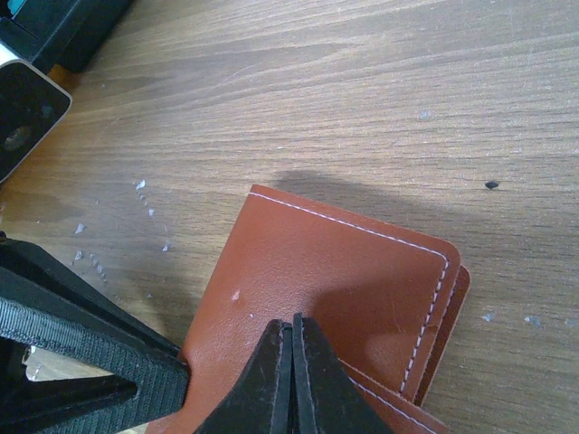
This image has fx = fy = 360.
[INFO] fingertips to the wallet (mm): 28
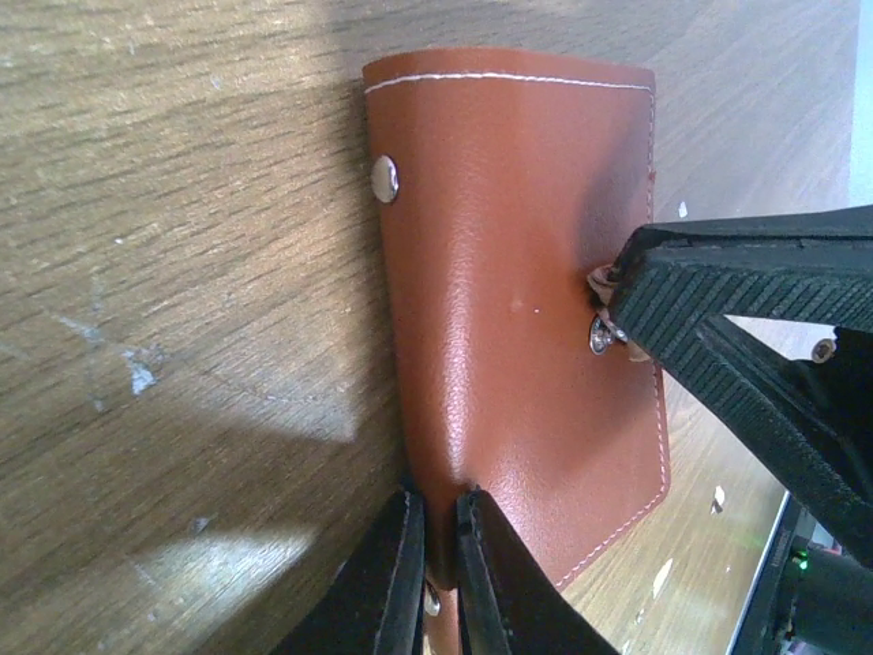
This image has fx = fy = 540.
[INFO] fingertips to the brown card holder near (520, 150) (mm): 65
